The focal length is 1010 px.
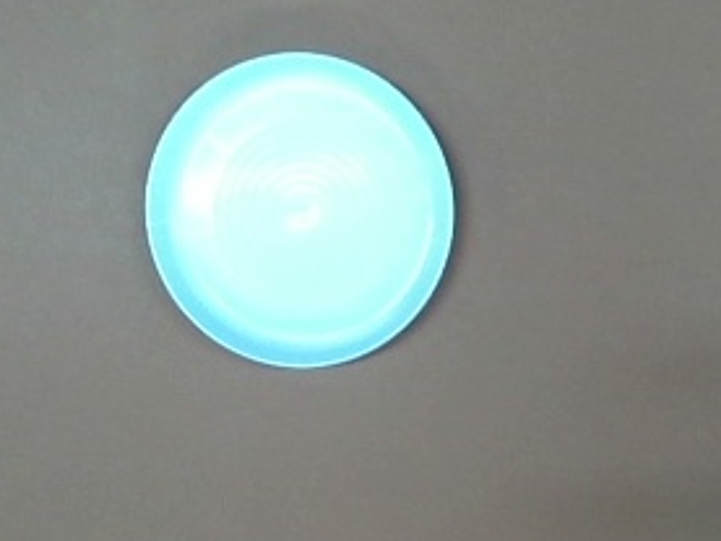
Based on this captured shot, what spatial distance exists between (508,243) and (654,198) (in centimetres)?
9.2

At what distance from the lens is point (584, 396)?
62.0cm

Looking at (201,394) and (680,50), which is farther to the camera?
(201,394)

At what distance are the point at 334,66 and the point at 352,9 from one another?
0.128ft

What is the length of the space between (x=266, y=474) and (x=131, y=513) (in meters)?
0.094

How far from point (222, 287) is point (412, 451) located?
15.7 centimetres

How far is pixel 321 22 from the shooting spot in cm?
63.4

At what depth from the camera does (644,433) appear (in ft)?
2.022

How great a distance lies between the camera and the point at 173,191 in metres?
0.636

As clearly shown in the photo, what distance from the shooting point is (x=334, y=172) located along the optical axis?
0.627m

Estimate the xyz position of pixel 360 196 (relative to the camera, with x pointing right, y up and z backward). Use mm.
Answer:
(1, 43, -626)

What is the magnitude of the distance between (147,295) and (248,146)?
0.113 metres

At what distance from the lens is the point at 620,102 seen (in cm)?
61.4

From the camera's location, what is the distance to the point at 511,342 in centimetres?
62.5

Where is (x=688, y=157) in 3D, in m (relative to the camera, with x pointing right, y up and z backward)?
(0.199, 0.068, -0.609)

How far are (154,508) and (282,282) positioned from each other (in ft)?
0.562

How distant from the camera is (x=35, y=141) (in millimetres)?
657

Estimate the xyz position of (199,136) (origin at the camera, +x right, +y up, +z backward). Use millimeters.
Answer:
(-95, 78, -633)

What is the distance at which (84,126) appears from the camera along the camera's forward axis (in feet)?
2.141
